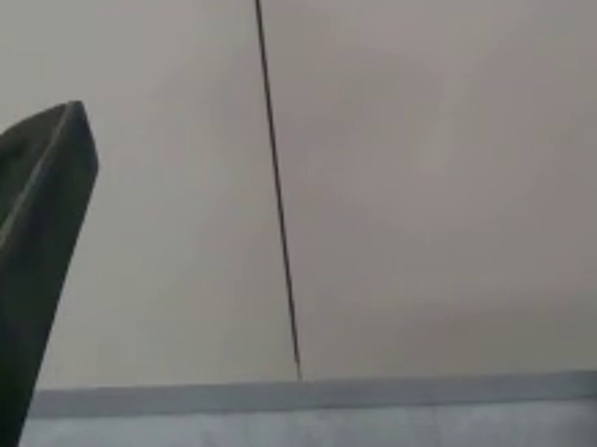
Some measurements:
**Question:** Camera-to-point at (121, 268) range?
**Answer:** It's about 663 millimetres away.

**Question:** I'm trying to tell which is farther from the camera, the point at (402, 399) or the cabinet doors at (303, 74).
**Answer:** The point at (402, 399) is farther.

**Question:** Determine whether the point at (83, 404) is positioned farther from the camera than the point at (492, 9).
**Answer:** yep

